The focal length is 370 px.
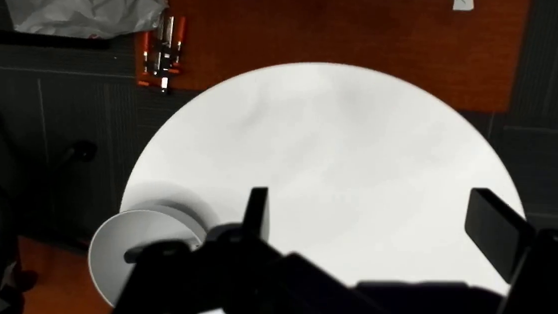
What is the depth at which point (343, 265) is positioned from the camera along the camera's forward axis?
0.532 metres

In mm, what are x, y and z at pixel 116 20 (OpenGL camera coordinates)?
(-464, 391, -1084)

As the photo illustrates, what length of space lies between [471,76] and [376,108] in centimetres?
90.4

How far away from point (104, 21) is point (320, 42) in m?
0.647

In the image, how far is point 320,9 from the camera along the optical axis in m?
1.203

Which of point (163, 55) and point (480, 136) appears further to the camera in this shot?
point (163, 55)

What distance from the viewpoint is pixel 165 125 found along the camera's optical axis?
1.697 ft

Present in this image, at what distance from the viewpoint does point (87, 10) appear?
996 mm

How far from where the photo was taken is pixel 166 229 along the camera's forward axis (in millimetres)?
547

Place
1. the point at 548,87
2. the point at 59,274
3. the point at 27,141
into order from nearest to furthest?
the point at 548,87, the point at 27,141, the point at 59,274

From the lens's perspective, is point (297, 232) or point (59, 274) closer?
point (297, 232)

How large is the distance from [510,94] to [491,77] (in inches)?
3.47

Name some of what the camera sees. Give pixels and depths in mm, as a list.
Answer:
- bowl (107,241): 533 mm

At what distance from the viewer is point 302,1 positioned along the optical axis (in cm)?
120.4

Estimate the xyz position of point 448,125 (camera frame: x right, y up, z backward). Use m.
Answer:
(0.220, 0.041, -0.467)

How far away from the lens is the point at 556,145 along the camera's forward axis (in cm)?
121.1

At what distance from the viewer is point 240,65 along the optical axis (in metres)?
1.287

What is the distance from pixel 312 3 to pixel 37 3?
0.778 m
